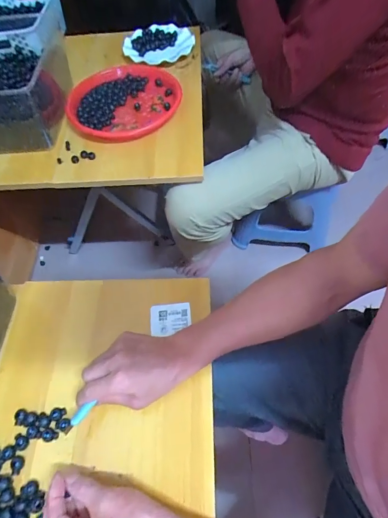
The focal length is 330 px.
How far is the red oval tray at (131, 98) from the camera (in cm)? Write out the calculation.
Opposite edges: (68, 121), (180, 85)
Real span ≈ 26.0 cm
Span in the image = sqrt((180 - 68)^2 + (121 - 85)^2) = 118 px
Depth = focal length * real span / span in the image = 330 * 26.0 / 118 = 72.7 cm
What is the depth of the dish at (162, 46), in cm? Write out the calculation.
Opposite edges: (122, 47), (195, 43)
Real span ≈ 18.5 cm
Span in the image = sqrt((195 - 122)^2 + (47 - 43)^2) = 73 px
Depth = focal length * real span / span in the image = 330 * 18.5 / 73 = 83.6 cm
